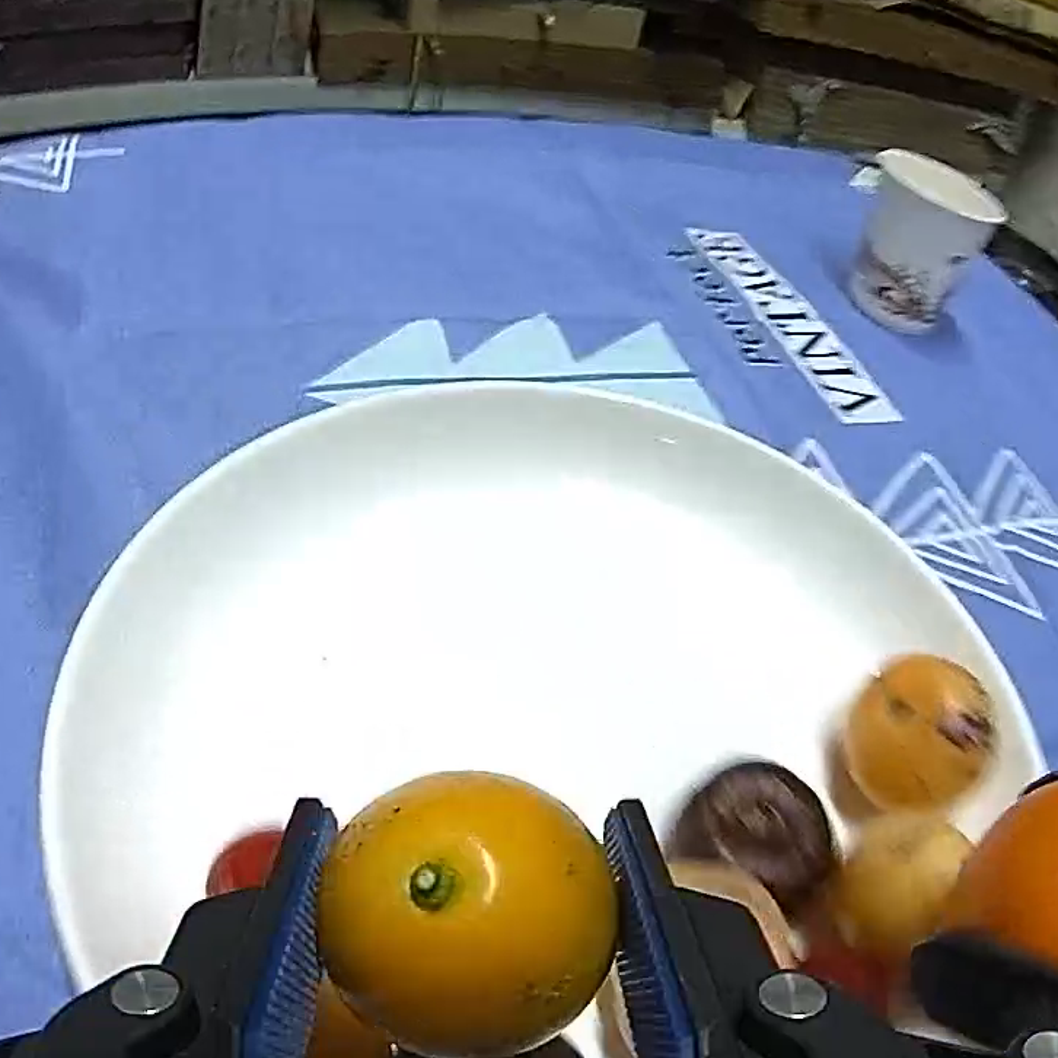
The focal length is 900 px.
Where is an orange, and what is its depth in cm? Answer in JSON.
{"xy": [464, 917], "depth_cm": 9.2}
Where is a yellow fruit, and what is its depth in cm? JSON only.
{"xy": [917, 739], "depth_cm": 20.6}
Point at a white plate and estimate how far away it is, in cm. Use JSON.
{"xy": [560, 588], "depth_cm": 27.1}
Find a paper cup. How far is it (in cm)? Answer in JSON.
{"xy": [933, 220], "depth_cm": 37.9}
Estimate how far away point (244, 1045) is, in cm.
7.3
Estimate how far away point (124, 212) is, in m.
0.394
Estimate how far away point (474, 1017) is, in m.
0.092
